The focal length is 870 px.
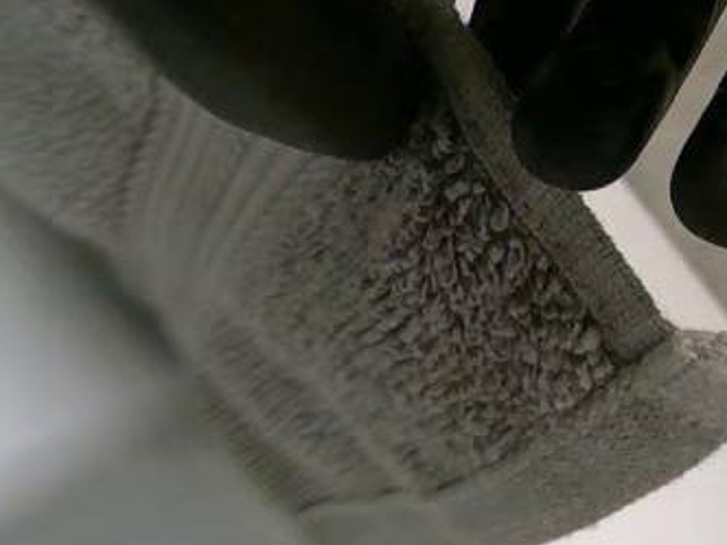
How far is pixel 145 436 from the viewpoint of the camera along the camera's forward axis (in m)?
0.319

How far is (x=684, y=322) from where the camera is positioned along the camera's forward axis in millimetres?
670

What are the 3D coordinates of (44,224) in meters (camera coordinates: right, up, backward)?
(-0.119, 0.018, -0.342)

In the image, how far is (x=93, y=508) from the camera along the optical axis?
0.965 ft

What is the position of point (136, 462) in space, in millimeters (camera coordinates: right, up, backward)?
(-78, -66, -311)

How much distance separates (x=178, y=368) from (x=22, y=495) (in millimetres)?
76

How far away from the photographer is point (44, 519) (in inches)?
11.15

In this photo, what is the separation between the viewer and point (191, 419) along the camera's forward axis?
0.334m

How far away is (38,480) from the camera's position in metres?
0.289

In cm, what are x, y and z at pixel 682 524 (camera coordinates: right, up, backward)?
(19.1, -15.2, -50.3)

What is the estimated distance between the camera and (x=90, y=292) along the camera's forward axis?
33.8 cm

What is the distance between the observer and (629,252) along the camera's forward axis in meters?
0.680

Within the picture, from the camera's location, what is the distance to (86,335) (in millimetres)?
328
